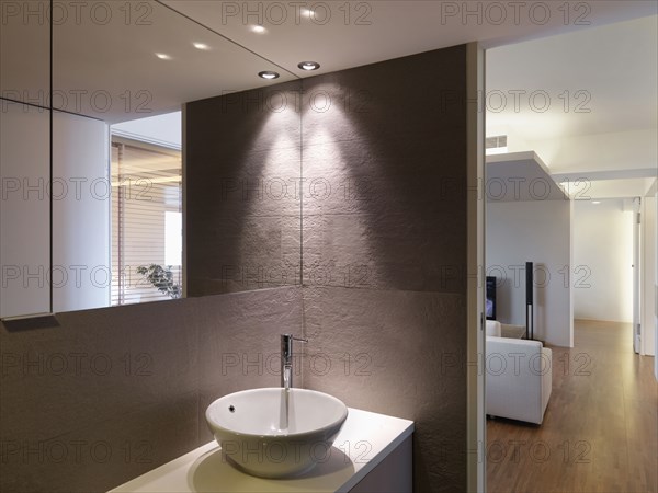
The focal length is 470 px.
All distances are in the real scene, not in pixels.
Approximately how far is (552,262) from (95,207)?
6701 mm

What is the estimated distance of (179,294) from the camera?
155 cm

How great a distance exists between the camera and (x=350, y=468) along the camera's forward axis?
1444 millimetres

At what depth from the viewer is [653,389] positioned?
4844 mm

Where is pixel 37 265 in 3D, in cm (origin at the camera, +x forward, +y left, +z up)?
(116, 72, -5)

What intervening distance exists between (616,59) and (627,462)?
2.66 m

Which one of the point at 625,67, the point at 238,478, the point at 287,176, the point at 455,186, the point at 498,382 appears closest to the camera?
the point at 238,478

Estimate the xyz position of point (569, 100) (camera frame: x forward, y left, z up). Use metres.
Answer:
(3.74, -1.92, 1.17)

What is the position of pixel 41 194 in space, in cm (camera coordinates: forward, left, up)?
(116, 72, 13)

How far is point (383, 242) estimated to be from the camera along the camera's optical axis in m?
1.84

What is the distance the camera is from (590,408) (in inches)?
167

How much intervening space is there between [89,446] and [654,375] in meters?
6.05

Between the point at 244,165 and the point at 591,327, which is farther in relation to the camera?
the point at 591,327

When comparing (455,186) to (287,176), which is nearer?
(455,186)

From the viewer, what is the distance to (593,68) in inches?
122

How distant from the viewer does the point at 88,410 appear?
126 cm

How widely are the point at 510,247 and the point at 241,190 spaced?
5.97 metres

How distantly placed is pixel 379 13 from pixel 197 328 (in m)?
1.19

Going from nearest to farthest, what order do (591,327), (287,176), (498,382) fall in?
1. (287,176)
2. (498,382)
3. (591,327)

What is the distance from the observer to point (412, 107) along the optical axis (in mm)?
1772

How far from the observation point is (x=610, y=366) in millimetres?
5801

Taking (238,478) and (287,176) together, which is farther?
(287,176)

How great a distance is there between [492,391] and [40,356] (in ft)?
11.8
